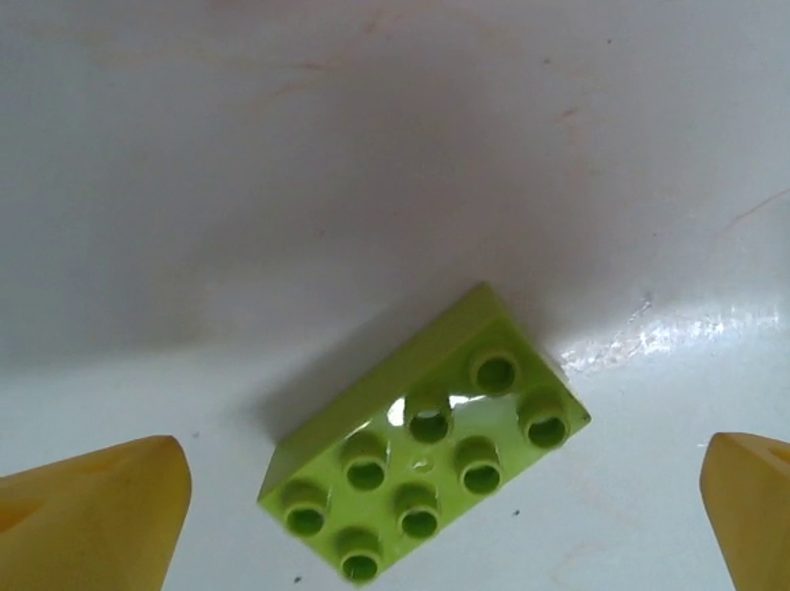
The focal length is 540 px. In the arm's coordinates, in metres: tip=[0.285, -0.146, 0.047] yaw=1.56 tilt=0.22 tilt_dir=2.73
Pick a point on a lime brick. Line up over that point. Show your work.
Lime brick: at (428, 456)
Where the gripper would land: (440, 437)
Offset right in the image: about -0.002 m
Offset up in the image: about -0.006 m
Image right, in the arm's axes = (cos(yaw), sin(yaw)) = (cos(1.56), sin(1.56)) = (0.011, 1.000)
Image up, in the arm's axes = (-sin(yaw), cos(yaw)) = (-1.000, 0.011)
Move = offset right * image right + offset up * image up = -0.002 * (0.011, 1.000) + (-0.006) * (-1.000, 0.011) = (0.006, -0.002) m
New position = tip + move = (0.285, -0.146) + (0.006, -0.002) = (0.291, -0.148) m
Distance to move = sqrt(0.006^2 + (-0.002)^2) = 0.006 m
Lined up already (within 0.02 m)? 0.006 < 0.02, so yes
